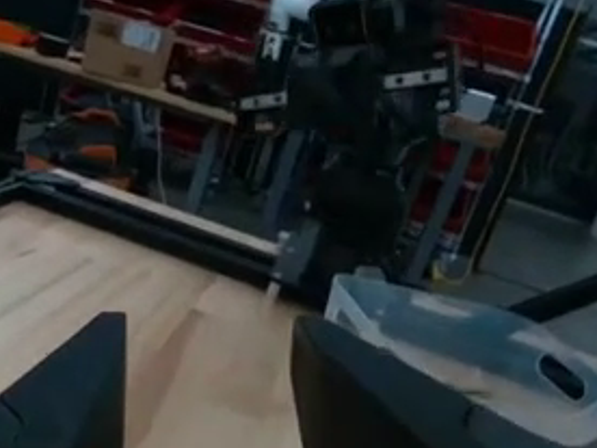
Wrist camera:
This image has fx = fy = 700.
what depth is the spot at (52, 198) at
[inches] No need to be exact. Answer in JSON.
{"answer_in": 30}
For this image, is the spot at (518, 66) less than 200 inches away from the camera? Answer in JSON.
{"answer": true}
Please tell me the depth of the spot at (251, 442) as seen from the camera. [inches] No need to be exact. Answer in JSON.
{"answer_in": 18}
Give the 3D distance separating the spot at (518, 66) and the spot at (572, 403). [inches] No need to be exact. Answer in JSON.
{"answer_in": 137}
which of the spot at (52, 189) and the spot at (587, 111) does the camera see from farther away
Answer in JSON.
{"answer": "spot at (587, 111)"}
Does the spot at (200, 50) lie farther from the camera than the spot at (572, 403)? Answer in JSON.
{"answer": true}
